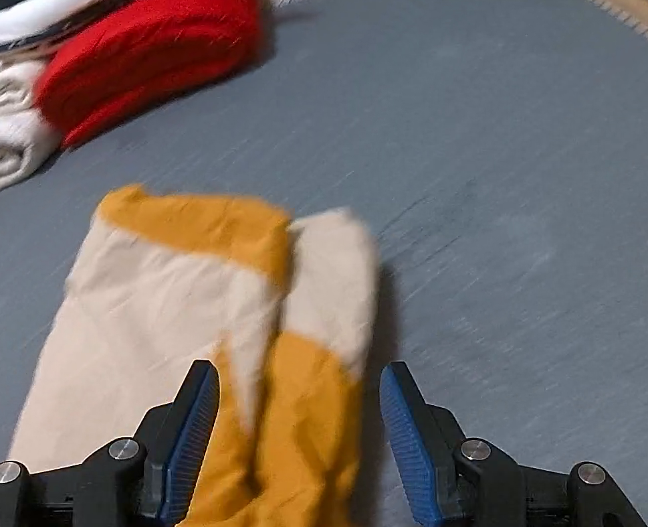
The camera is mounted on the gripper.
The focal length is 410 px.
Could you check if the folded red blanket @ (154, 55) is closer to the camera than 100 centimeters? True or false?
true

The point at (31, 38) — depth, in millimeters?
752

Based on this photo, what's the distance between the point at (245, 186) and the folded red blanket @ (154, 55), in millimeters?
481

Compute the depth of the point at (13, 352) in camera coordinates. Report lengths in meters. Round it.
0.46

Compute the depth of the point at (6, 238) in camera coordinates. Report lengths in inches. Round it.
28

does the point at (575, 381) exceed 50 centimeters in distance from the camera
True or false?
false

